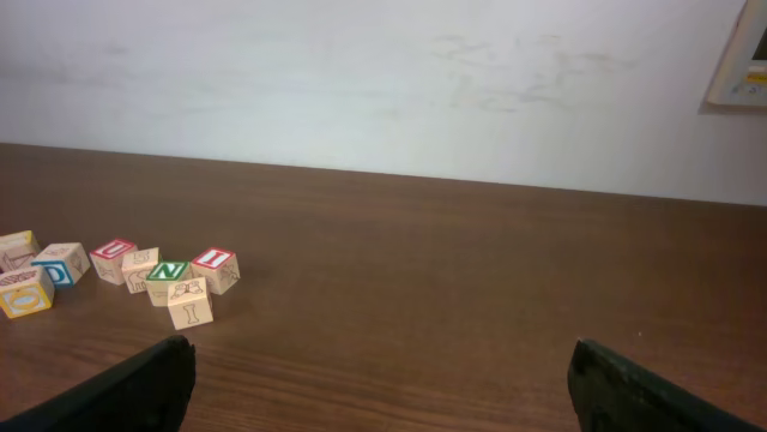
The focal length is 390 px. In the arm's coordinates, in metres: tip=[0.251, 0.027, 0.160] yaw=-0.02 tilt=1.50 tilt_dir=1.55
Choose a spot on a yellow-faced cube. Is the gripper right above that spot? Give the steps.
Yellow-faced cube: pixel (28, 289)
Where the gripper would land: below the picture
Gap right in the picture: about -0.305 m
Gap up in the picture: about 0.194 m
Picture right, in the arm's axes = (cos(yaw), sin(yaw)) = (cos(-0.02), sin(-0.02)) = (1.000, -0.020)
Picture up, in the arm's axes = (-sin(yaw), cos(yaw)) = (0.020, 1.000)
Move = gap right * picture right + gap up * picture up = -0.305 * (1.000, -0.020) + 0.194 * (0.020, 1.000) = (-0.301, 0.200) m
Target = tip + move = (0.251, 0.027) + (-0.301, 0.200) = (-0.050, 0.227) m
Distance to move = sqrt((-0.301)^2 + 0.200^2) = 0.361 m
Lined up (within 0.02 m)? 0.361 >= 0.02, so no
